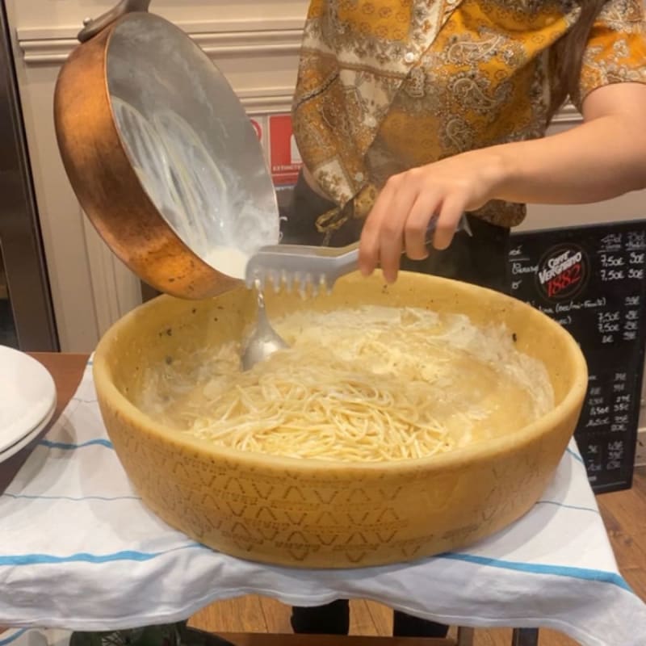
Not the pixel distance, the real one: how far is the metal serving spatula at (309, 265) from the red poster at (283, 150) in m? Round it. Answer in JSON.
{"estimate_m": 0.89}

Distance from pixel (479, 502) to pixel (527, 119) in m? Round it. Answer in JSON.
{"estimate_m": 0.48}

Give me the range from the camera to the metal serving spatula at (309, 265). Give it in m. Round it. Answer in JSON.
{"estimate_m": 1.00}

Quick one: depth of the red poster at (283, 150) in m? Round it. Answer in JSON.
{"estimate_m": 1.86}

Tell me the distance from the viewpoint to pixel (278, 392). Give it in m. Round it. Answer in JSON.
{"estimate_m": 1.05}

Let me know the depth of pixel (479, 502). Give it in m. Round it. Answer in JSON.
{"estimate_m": 0.87}

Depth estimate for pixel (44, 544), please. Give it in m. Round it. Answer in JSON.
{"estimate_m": 0.90}

